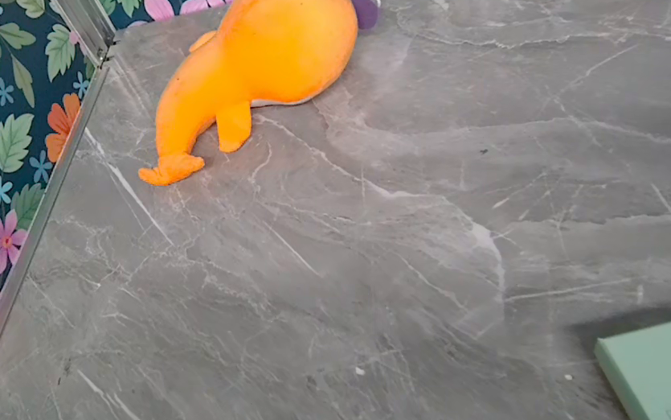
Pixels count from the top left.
(1) Hey, which is nearer the camera, pixel x=344, y=305 or pixel x=6, y=306? Reply in plain English.
Solution: Pixel x=344, y=305 is nearer the lens.
(2) Taking depth into account, what's the distance between pixel x=231, y=314 and pixel x=6, y=306? Measure in centimetres. Reply in plain English.
Solution: About 21.5 centimeters.
(3) Which is closer to where the photo was taken from, pixel x=438, y=49 or pixel x=231, y=314? Reply in plain English.
Solution: Pixel x=231, y=314, it seems.
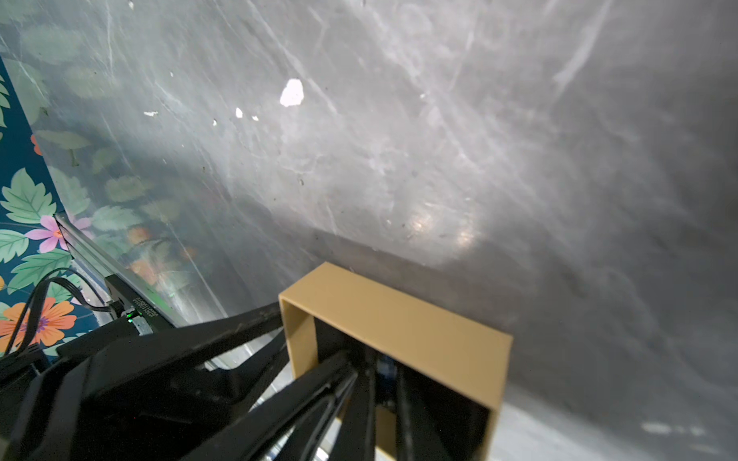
(4) Hey, which is nearer the camera, pixel x=589, y=165 or pixel x=512, y=450? Reply in plain English.
Solution: Pixel x=589, y=165 is nearer the lens.
(5) Taking depth into account, what's the distance between pixel x=118, y=136 and pixel x=549, y=195? Measure in centimetres. Reply in plain English.
Solution: About 27.9 centimeters.
(6) Which is closer to where the photo was taken from, pixel x=185, y=91 or pixel x=469, y=60? Reply in plain English.
Solution: Pixel x=469, y=60, it seems.
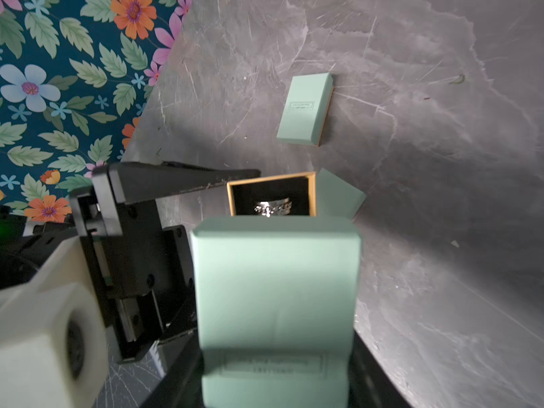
(7) Hey, which is nearer the camera, pixel x=301, y=79 or pixel x=252, y=247? Reply in plain English.
Solution: Pixel x=252, y=247 is nearer the lens.
(8) Taking depth into account, what's the distance between pixel x=525, y=86 and pixel x=533, y=16? Measure in centimetres. Reply in plain English.
Solution: About 6.3 centimeters.
(9) Which is closer to where the photo was taken from, pixel x=493, y=259 or pixel x=218, y=247? Reply in plain English.
Solution: Pixel x=218, y=247, it seems.
